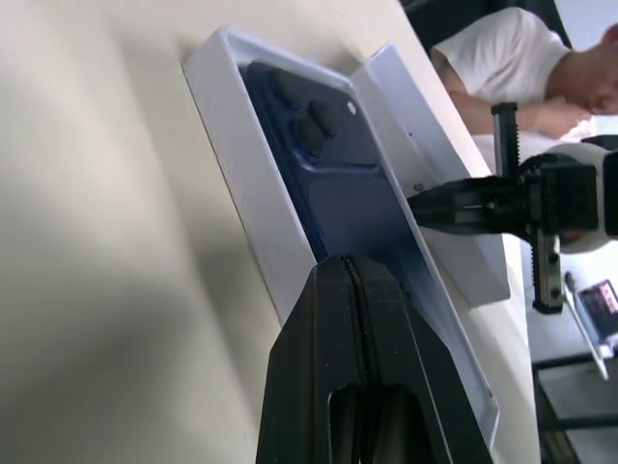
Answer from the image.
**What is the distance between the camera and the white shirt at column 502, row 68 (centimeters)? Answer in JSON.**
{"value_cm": 91.7}

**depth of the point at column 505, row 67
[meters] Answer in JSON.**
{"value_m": 0.916}

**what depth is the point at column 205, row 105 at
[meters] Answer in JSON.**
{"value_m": 0.146}

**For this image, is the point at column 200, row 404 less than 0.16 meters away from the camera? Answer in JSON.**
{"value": true}

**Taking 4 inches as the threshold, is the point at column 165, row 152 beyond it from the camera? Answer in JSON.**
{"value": true}

